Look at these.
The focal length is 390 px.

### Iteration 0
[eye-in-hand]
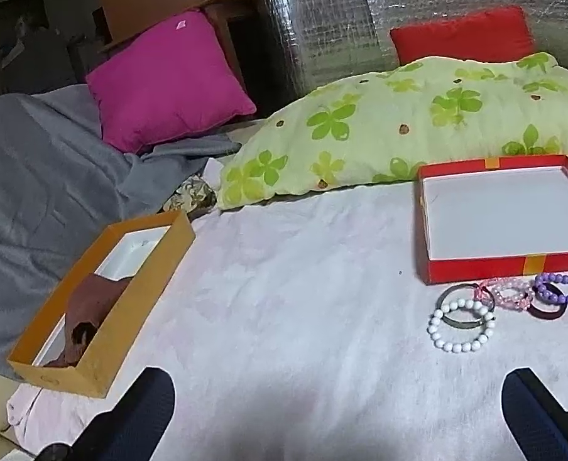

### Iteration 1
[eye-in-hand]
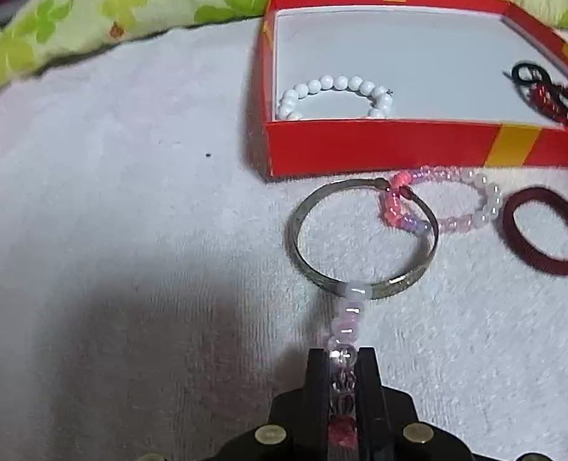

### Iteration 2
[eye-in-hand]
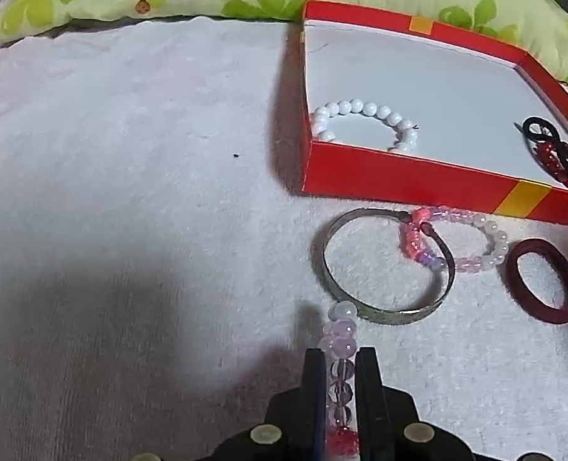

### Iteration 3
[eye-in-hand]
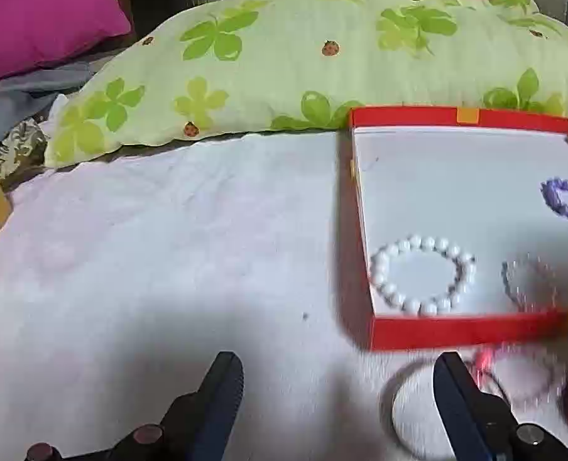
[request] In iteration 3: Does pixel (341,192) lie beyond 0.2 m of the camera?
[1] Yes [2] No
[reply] [1]
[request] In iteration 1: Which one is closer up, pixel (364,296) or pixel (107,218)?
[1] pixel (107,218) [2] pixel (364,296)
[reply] [2]
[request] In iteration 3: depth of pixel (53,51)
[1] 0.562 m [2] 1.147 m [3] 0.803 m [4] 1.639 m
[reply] [1]
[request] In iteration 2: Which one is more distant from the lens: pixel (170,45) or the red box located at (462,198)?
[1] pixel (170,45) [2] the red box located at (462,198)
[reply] [1]
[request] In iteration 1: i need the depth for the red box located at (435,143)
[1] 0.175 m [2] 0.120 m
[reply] [1]
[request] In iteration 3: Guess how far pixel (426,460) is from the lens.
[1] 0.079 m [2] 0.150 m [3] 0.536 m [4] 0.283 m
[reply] [2]
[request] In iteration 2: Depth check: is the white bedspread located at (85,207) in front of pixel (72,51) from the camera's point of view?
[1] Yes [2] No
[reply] [1]
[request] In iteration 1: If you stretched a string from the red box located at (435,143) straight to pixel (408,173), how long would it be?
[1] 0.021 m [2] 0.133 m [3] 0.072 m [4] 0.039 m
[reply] [1]
